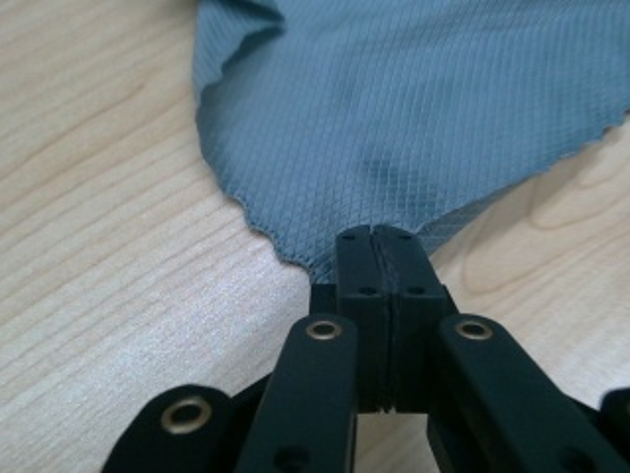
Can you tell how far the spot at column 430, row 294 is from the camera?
~7.6 cm
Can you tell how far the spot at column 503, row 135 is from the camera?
~13.6 cm
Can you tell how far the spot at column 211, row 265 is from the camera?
~12.3 cm
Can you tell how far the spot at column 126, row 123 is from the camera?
~15.0 cm
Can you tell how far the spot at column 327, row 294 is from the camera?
~8.8 cm
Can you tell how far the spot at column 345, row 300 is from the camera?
~7.7 cm
